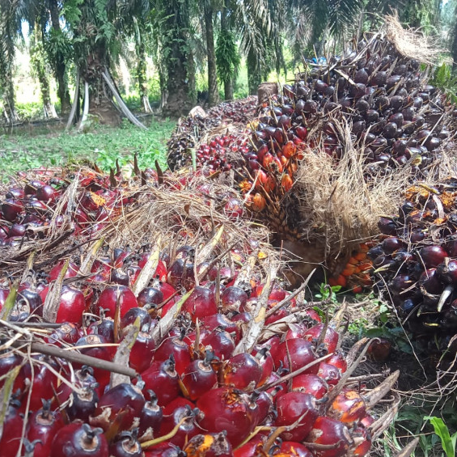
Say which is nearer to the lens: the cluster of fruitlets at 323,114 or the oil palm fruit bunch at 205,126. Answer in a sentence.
Of the oil palm fruit bunch at 205,126 and the cluster of fruitlets at 323,114, the one nearer the lens is the cluster of fruitlets.

